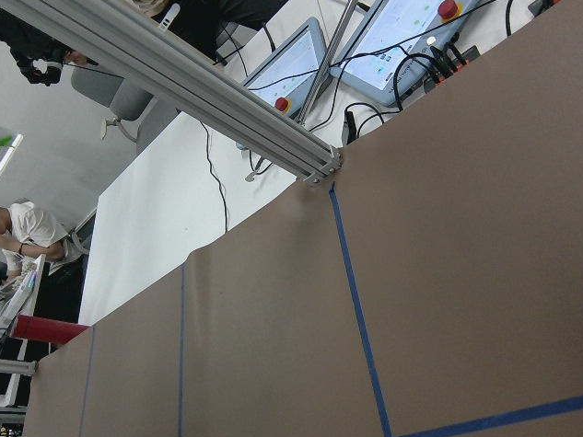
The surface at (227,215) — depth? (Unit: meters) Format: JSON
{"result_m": 1.027}
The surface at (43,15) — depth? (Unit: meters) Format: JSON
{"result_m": 0.406}
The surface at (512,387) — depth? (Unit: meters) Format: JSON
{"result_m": 0.392}
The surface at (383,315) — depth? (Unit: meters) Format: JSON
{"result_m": 0.512}
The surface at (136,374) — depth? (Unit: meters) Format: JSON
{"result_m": 0.873}
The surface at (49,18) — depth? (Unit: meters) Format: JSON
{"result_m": 0.409}
